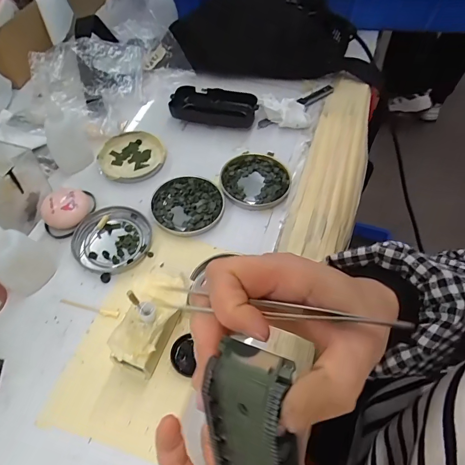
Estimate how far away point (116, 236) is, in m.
0.35
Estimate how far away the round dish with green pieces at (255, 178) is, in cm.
39.9
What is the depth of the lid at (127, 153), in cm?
42.3
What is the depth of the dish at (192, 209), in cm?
38.0
